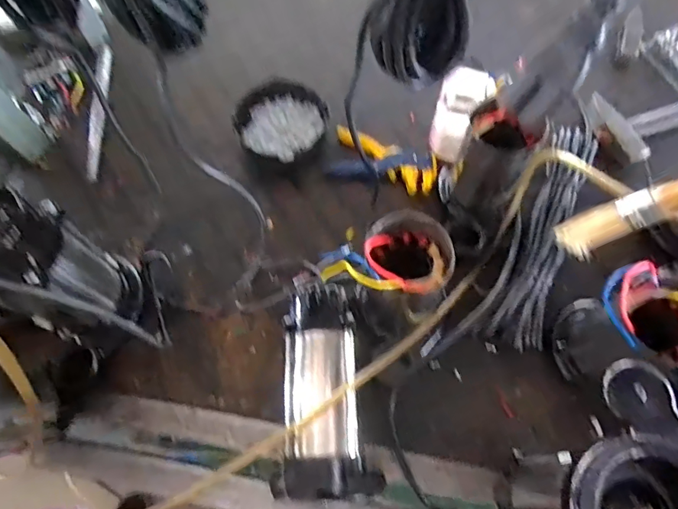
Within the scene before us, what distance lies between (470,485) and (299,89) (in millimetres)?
606

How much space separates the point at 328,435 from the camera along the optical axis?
1.663 ft

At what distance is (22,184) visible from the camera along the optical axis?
698mm

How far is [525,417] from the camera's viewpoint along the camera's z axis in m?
0.574

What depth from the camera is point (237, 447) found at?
57.6 centimetres

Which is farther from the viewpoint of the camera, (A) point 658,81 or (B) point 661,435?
(A) point 658,81

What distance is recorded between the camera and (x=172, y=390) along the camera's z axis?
0.592 m

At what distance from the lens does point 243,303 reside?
2.059 feet

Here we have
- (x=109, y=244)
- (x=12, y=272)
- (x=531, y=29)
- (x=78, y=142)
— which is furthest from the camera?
(x=531, y=29)

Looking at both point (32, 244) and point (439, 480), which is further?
point (439, 480)

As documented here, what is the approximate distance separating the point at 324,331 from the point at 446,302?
0.173 m

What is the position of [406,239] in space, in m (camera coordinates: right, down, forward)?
(0.077, -0.016, 0.523)

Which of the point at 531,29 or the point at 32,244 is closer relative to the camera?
the point at 32,244

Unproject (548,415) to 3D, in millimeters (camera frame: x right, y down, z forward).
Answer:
(260, 200, 568)

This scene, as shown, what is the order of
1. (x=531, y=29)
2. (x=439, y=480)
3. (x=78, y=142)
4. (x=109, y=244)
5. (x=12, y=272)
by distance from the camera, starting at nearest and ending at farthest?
1. (x=12, y=272)
2. (x=439, y=480)
3. (x=109, y=244)
4. (x=78, y=142)
5. (x=531, y=29)

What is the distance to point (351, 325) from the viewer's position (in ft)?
1.778

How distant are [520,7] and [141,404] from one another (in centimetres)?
101.2

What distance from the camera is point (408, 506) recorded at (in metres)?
0.539

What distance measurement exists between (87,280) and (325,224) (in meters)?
0.330

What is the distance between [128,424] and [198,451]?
3.70 inches

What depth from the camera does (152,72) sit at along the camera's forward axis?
0.762 meters

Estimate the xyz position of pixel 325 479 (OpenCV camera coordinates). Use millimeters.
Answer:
(-12, 202, 411)

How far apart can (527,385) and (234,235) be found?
1.517 ft
